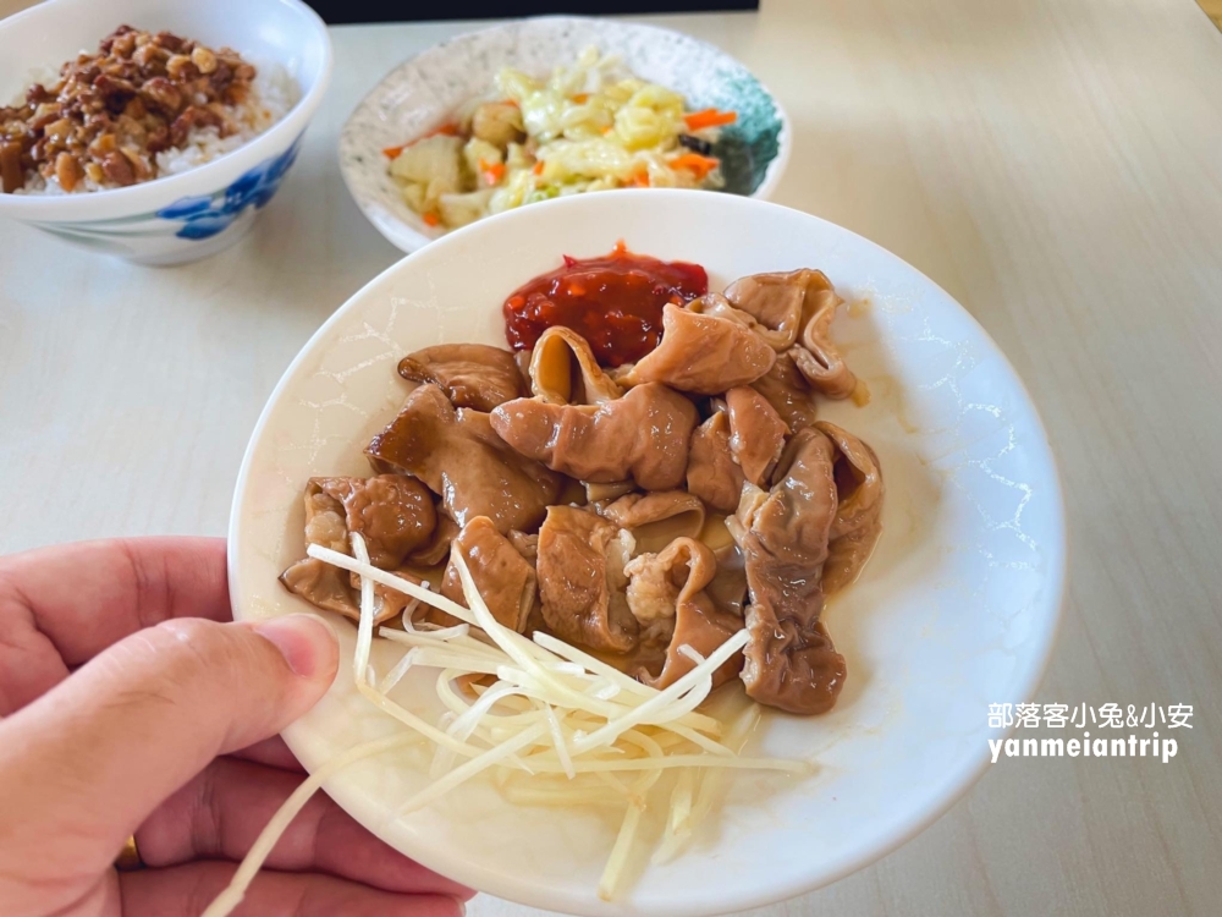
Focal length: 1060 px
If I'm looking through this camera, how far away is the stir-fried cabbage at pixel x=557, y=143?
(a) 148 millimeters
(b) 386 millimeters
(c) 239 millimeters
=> b
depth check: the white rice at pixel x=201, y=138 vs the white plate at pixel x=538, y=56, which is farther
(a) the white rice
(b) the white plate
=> b
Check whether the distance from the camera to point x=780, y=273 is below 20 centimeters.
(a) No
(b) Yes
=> a
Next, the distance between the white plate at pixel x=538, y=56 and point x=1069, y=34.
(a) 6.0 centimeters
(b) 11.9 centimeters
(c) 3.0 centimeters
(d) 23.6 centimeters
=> d
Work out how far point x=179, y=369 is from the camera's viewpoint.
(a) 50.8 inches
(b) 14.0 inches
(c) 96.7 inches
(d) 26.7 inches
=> b
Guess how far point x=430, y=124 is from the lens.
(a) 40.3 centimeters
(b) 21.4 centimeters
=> a
